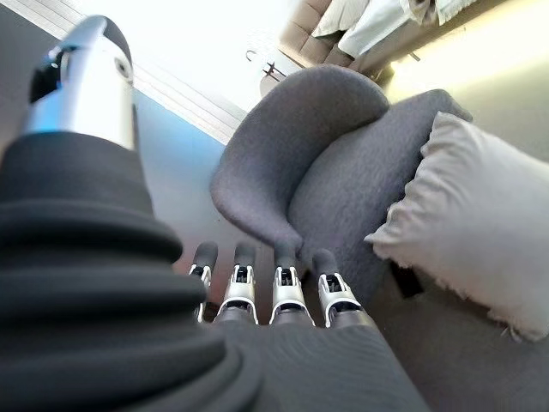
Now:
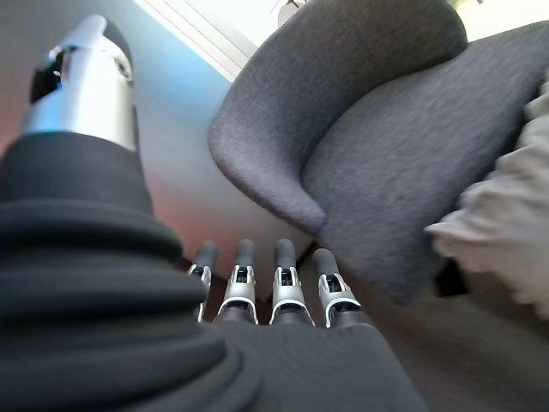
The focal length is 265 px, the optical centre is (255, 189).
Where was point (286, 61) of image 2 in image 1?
[265, 127]
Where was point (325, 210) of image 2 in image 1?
[302, 236]
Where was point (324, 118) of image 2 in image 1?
[300, 166]
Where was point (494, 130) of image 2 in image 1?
[399, 168]
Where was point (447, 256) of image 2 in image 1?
[385, 258]
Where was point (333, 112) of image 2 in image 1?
[306, 161]
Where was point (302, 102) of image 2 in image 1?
[281, 155]
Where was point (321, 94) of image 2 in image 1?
[295, 148]
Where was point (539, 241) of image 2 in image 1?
[430, 238]
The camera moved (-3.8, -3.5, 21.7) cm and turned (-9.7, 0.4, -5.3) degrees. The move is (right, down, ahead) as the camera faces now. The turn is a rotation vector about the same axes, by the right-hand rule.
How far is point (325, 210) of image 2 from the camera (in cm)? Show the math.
In image 1: (302, 236)
Lens distortion: small
Without the rotation = (302, 236) rotated by (9.7, -0.4, 5.3) degrees = (297, 195)
Disparity in x = 297 - 325 = -28 px
Pixels from centre = 297 - 255 = 42 px
Depth = (focal length × move right - pixels from centre × move ahead) / disparity = (265 × (-3.8) - 42 × 21.7) / (-28) = (-1007 - 911.4) / (-28) = -1918.4 / (-28) = 68.5 cm
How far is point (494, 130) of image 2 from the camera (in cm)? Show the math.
In image 1: (399, 168)
Lens distortion: too large to triangulate
Estimated depth ≈ 48.1 cm
